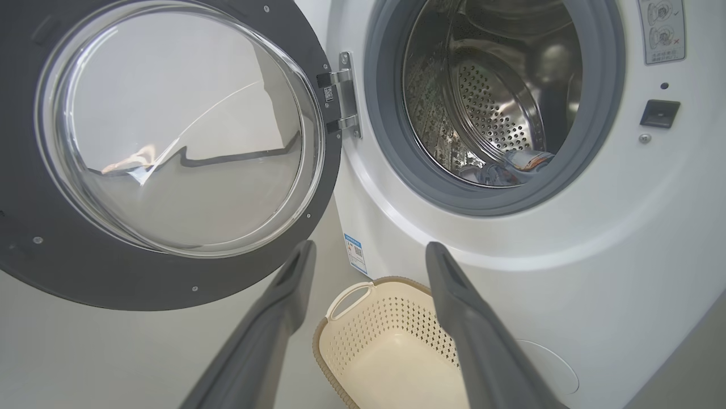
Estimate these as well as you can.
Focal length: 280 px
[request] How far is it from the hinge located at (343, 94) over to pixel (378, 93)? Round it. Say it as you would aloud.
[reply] Six centimetres
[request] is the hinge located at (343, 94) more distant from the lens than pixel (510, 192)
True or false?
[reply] True
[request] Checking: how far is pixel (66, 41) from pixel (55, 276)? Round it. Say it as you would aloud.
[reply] Twenty-five centimetres
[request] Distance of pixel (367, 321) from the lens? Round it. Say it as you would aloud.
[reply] Fifty-four centimetres
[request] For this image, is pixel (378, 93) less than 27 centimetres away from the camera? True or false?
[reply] False
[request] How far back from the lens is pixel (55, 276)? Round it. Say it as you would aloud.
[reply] Twenty-eight centimetres
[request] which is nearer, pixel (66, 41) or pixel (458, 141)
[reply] Pixel (66, 41)
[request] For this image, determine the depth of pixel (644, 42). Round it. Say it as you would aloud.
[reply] Twenty centimetres
